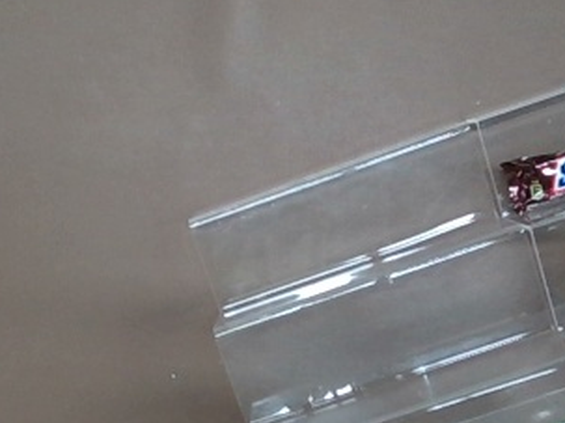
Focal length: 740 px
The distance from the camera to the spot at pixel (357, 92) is fifty-eight centimetres.
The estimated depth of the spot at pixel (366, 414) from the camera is fifty-five centimetres.
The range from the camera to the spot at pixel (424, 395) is fifty-four centimetres.
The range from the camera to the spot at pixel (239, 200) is fifty-eight centimetres.
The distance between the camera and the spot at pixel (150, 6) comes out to fifty-eight centimetres.
